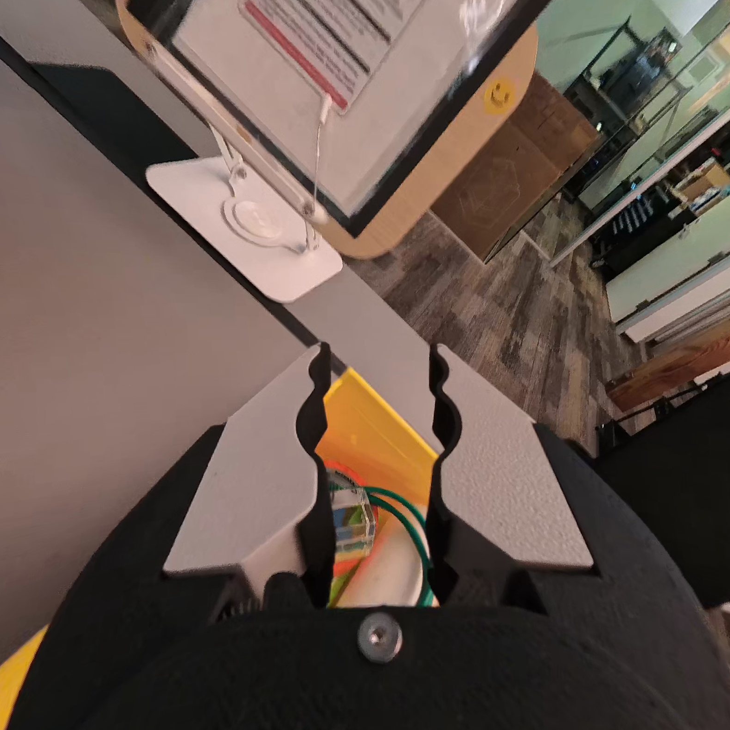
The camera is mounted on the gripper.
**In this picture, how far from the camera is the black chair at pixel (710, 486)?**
64.7 cm

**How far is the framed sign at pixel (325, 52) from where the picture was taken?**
32.8 cm

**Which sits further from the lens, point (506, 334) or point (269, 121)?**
Point (506, 334)

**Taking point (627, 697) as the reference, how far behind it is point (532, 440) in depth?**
4.4 cm

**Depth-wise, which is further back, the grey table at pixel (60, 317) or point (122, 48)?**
Point (122, 48)

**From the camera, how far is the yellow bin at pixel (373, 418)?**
33.6 cm

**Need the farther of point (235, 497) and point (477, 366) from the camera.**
Point (477, 366)

